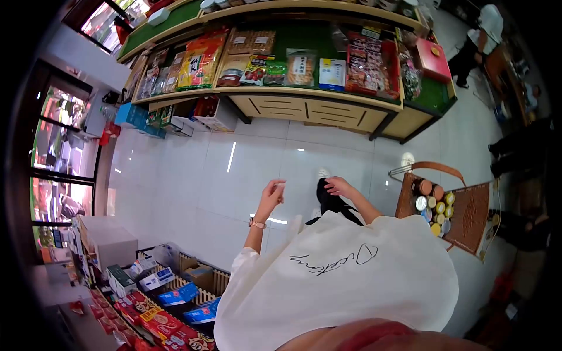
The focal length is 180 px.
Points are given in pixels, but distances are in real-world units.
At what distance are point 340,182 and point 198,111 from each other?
1.34 metres

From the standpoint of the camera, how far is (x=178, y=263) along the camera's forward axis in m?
1.46

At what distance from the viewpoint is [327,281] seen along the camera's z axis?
9.44 inches

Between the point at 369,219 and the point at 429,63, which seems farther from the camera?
the point at 429,63

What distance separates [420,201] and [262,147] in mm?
1309

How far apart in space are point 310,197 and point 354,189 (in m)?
0.88

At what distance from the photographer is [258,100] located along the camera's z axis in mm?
1220

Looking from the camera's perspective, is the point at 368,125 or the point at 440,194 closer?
the point at 440,194

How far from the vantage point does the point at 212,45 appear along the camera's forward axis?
39.39 inches

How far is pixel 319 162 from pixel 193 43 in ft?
4.83

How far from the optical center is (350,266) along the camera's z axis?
0.844 ft

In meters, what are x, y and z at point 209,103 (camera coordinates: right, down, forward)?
(-0.691, -0.666, 1.439)

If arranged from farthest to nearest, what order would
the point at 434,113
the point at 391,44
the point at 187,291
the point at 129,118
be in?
the point at 129,118, the point at 187,291, the point at 434,113, the point at 391,44

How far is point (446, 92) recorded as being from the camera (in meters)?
0.84

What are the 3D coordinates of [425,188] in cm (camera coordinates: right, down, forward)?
(85.6, 7.8, 84.9)

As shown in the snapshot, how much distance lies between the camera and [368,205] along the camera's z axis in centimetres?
51.8

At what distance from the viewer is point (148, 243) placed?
1.61m

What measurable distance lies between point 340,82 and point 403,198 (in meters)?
0.82

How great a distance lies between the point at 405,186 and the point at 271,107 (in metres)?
1.10

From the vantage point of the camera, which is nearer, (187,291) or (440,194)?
(440,194)

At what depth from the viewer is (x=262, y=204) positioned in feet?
1.76

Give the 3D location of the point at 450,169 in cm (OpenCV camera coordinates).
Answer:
(100.3, -3.9, 74.4)

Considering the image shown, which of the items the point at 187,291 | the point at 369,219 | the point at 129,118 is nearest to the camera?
the point at 369,219
